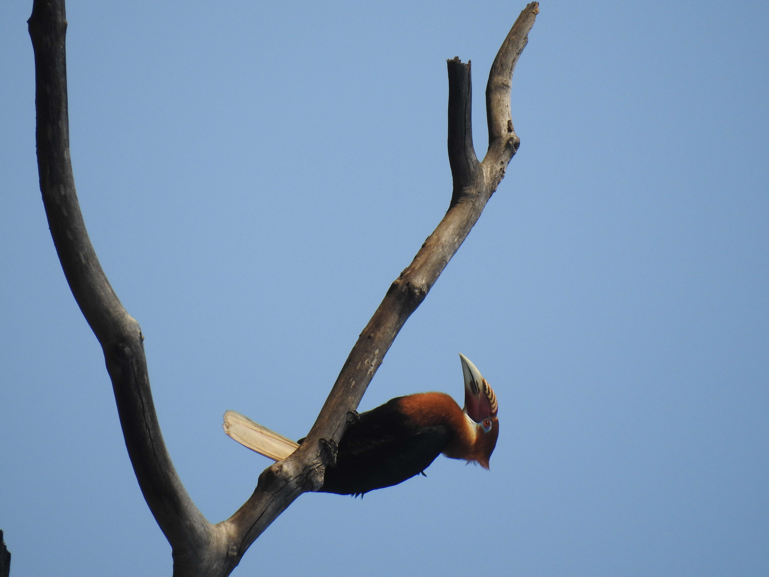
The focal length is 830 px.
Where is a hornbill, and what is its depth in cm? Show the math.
Position in the image: (394, 437)
Edges: (228, 435), (498, 421)
Apparent span = sqrt((498 - 228)^2 + (435 - 421)^2) = 270 px
True span ≈ 62.0 cm
Distance = focal length * true span / apparent span = 830 * 62.0 / 270 = 190.6 cm
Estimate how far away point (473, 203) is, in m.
1.972
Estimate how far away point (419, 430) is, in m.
1.882
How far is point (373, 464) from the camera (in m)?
1.886
